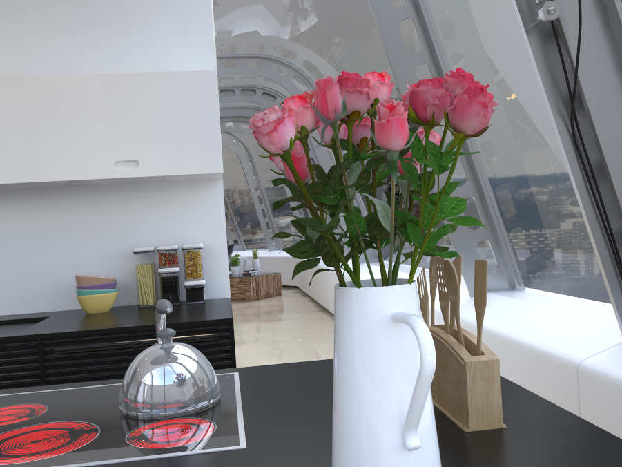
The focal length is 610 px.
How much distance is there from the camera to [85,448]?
1.10m

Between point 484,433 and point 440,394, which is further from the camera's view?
point 440,394

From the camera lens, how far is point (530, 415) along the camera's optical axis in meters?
1.13

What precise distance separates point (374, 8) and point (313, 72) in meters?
3.21

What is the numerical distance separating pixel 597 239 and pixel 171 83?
2.06 meters

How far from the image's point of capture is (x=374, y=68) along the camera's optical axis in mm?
5129

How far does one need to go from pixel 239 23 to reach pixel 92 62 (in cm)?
299

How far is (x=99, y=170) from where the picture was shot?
299 cm

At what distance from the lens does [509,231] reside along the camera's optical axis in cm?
377

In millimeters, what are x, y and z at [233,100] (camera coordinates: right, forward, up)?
(-1093, 8670, 1878)

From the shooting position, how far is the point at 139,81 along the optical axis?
301 centimetres

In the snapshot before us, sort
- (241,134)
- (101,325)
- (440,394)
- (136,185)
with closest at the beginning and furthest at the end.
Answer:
(440,394) → (101,325) → (136,185) → (241,134)

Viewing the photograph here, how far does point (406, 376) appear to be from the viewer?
0.84 meters

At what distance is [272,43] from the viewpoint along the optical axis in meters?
6.68

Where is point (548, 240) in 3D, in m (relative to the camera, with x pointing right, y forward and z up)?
(1.30, 3.35, -0.04)

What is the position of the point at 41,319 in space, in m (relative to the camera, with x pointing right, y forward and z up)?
(-1.35, 3.05, -0.43)

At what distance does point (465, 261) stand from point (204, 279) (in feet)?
5.49

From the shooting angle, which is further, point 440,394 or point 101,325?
point 101,325

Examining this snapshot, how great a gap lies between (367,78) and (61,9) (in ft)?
9.66

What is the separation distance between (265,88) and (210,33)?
5.37m

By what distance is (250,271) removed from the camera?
10738mm

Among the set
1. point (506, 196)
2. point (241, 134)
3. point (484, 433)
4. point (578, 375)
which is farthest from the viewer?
point (241, 134)

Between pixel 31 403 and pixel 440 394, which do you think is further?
pixel 31 403
